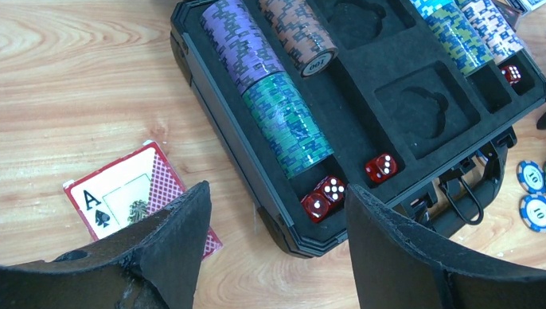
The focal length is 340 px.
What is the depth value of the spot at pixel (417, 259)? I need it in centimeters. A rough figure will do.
7 cm.
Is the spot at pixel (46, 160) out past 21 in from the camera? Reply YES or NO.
NO.
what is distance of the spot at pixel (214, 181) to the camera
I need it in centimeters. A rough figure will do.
27 cm.
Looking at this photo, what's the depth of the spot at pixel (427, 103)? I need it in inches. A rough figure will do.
12 in.
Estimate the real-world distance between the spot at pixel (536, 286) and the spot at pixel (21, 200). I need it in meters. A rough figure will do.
0.28 m.
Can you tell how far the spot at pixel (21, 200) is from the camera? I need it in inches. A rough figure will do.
9 in.
